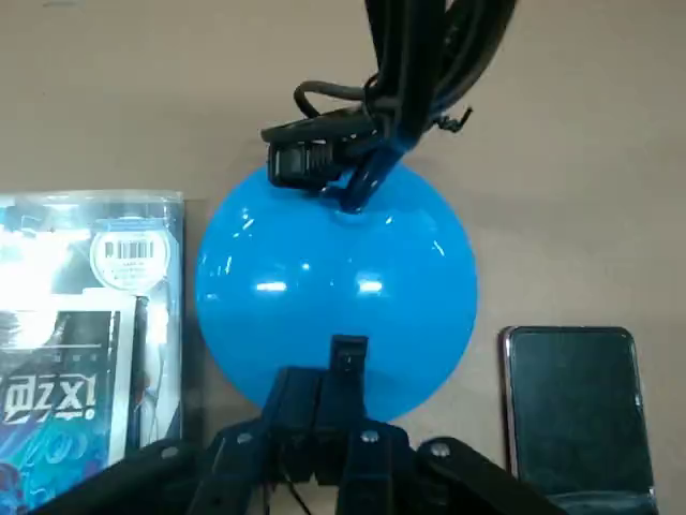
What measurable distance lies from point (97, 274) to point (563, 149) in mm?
258

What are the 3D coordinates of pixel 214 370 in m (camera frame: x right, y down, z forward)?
(-0.061, 0.051, 0.193)

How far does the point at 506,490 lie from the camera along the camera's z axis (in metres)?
0.08

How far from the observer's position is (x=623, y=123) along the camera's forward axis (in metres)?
0.25

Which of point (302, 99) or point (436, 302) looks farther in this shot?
point (436, 302)

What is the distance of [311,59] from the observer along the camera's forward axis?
0.23m

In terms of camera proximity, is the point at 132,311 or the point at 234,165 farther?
the point at 234,165

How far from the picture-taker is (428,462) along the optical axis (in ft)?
0.31

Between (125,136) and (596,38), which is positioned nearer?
(125,136)

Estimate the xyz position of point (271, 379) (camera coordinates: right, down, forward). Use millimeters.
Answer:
(-34, 53, 187)

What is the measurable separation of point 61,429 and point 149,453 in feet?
0.34

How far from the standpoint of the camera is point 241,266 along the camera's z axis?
0.635 feet

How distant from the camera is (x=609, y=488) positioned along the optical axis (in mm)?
203

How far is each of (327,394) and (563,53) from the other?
0.848 feet

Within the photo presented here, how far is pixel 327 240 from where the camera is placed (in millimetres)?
201

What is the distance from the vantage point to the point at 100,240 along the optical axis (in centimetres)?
18.8

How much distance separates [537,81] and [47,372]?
0.30m
